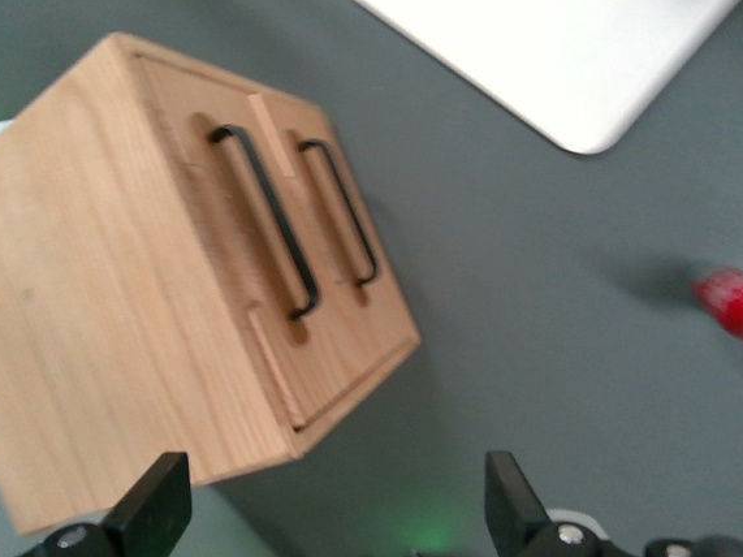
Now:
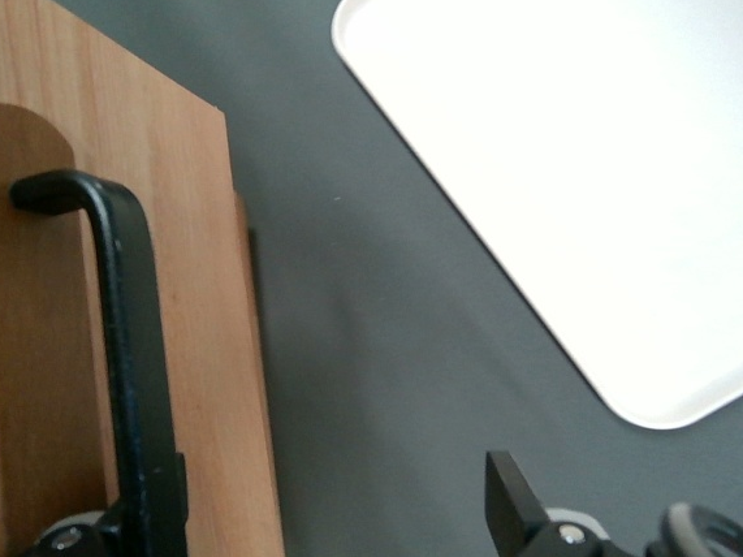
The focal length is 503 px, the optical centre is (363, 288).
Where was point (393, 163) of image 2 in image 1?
[409, 54]
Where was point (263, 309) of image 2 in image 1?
[353, 172]
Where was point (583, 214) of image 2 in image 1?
[529, 47]
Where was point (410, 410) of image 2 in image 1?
[459, 199]
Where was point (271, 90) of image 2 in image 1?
[318, 33]
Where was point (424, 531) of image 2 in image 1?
[486, 265]
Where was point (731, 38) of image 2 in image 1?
out of view
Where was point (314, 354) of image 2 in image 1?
[393, 187]
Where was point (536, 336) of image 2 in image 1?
[520, 128]
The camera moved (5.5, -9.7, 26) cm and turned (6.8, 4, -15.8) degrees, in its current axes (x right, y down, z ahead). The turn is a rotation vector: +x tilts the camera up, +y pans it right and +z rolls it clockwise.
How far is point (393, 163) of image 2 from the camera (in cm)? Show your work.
In image 1: (409, 54)
Lens distortion: small
With the camera's turn undone = (409, 54) rotated by (-6.8, -4, 15.8) degrees = (424, 139)
Disparity in x = 424 − 393 = 31 px
Pixels from centre = 424 − 363 = 61 px
Depth = (focal length × move right − pixels from centre × move ahead) ÷ disparity = (503 × 5.5 − 61 × 26) ÷ 31 = (2766.5 − 1586) ÷ 31 = 1180.5 ÷ 31 = 38.1 cm
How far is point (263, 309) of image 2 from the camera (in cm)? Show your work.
In image 1: (353, 172)
Lens distortion: small
With the camera's turn undone = (353, 172) rotated by (-6.8, -4, 15.8) degrees = (342, 229)
Disparity in y = 229 − 309 = -80 px
Pixels from centre = 229 − 288 = -59 px
Depth = (focal length × move down − pixels from centre × move ahead) ÷ disparity = (503 × (-9.7) − (-59) × 26) ÷ (-80) = (-4879.1 − (-1534)) ÷ (-80) = -3345.1 ÷ (-80) = 41.8 cm
